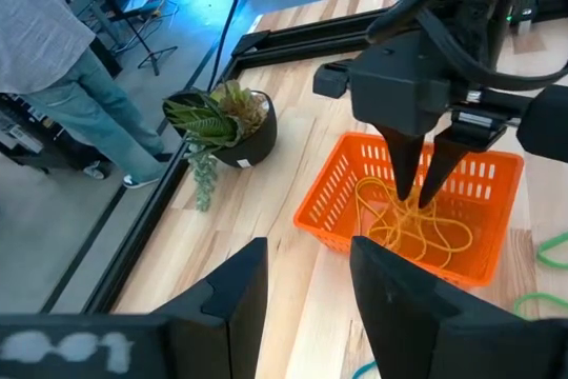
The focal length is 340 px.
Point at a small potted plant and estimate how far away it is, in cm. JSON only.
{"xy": [223, 119], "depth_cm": 37.9}
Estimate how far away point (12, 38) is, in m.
1.144
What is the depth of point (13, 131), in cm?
220.7
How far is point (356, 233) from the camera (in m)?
0.332
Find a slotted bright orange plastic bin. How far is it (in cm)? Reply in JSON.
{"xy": [475, 195], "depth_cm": 29.8}
